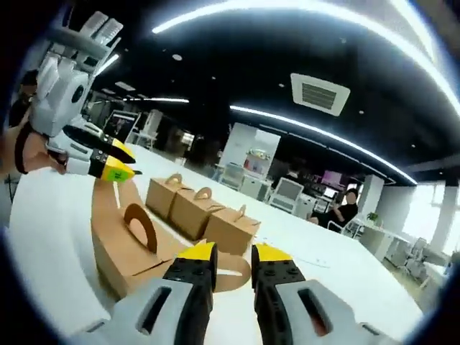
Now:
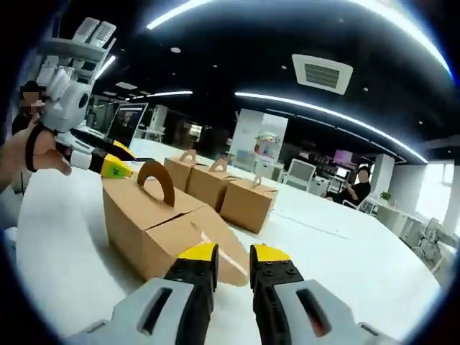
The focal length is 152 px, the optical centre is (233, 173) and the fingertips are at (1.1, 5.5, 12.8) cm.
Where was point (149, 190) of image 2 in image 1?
[134, 230]
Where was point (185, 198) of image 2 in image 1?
[167, 235]
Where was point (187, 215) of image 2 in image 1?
[167, 261]
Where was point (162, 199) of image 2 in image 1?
[145, 244]
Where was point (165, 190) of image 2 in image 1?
[148, 234]
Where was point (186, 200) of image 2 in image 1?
[168, 239]
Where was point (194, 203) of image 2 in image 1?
[175, 244]
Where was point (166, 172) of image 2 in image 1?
[147, 216]
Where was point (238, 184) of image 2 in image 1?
[221, 216]
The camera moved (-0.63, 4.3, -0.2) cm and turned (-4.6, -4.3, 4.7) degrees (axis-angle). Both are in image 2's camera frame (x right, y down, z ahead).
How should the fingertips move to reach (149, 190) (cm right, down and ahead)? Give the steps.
Same point in image 1: (134, 230)
Lens distortion: too large to triangulate
Estimated depth ≈ 15.9 cm
Right of the camera ≈ -9.9 cm
Down from the camera ≈ 2.0 cm
From the fingertips = (right, down, depth) - fingertips = (-9.9, 2.0, 15.9) - (1.1, 5.5, 12.8) = (-11.0, -3.5, 3.1) cm
Would closing now pinch that exact spot? no
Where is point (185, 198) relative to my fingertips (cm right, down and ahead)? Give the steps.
Same point in image 1: (167, 235)
Lens distortion: too large to triangulate
Estimated depth ≈ 17.3 cm
Right of the camera ≈ -5.7 cm
Down from the camera ≈ 3.0 cm
From the fingertips = (right, down, depth) - fingertips = (-5.7, 3.0, 17.3) - (1.1, 5.5, 12.8) = (-6.8, -2.5, 4.5) cm
Would closing now pinch that exact spot? no
